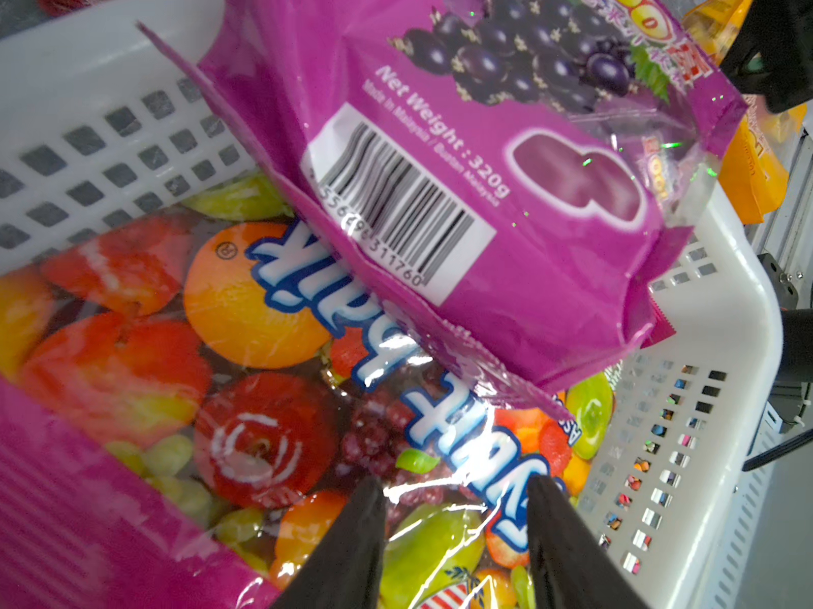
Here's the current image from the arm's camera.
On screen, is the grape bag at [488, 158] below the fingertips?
no
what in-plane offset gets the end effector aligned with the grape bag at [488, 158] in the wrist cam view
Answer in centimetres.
right by 0.9 centimetres and up by 7.9 centimetres
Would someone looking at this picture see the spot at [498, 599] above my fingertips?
no
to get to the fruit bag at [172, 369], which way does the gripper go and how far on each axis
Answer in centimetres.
left by 8.3 centimetres, up by 2.5 centimetres and forward by 2.0 centimetres
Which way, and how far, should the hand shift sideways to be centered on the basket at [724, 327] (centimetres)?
right by 15.9 centimetres
